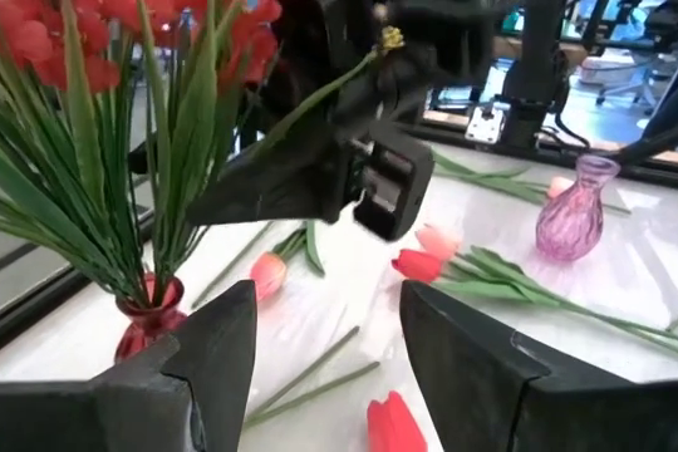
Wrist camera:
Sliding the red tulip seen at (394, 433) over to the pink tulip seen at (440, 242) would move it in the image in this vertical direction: up.
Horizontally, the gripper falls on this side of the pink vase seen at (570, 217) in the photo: left
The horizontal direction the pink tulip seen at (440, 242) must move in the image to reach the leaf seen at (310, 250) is left.
